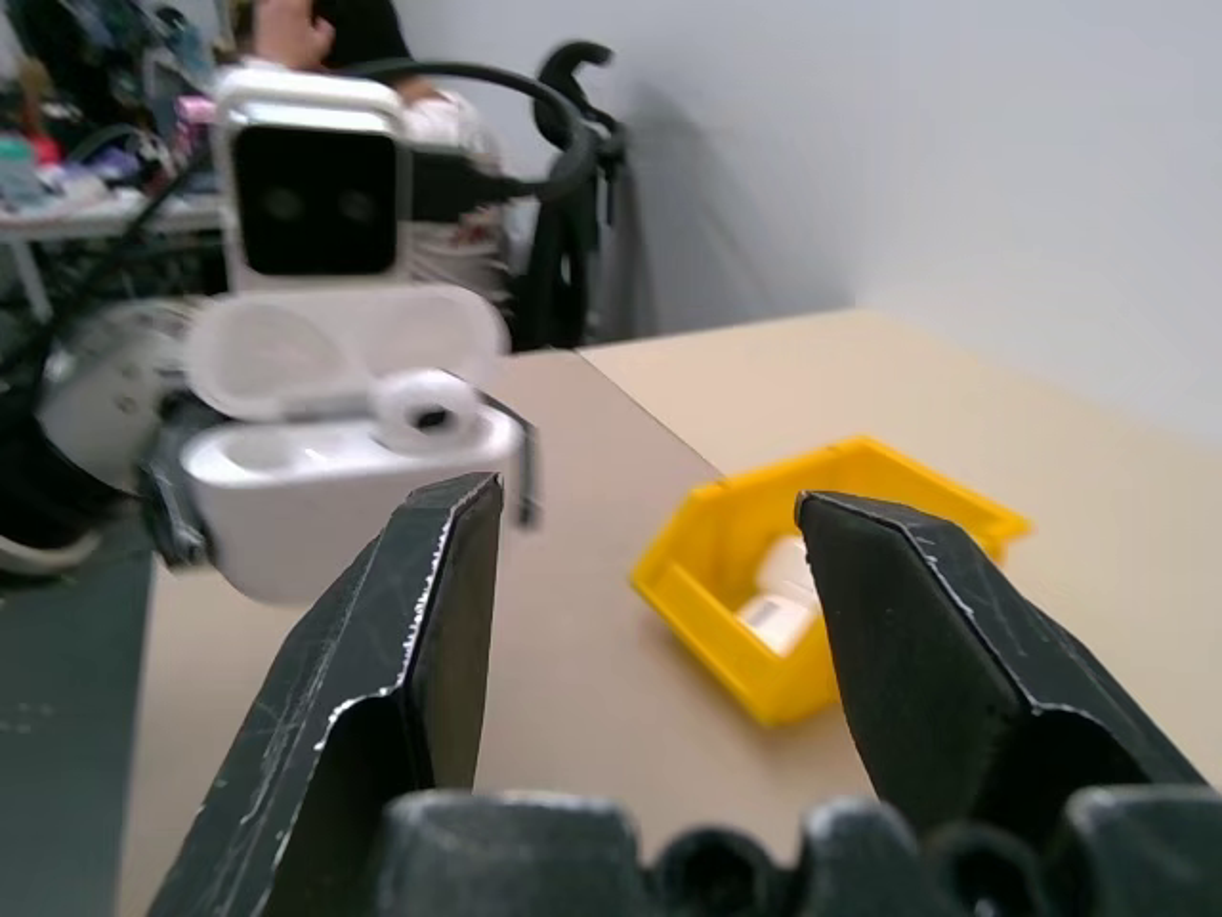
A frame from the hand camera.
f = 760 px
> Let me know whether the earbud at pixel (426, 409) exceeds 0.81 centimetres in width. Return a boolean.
True
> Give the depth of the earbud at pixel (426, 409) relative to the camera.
About 5.4 inches from the camera.
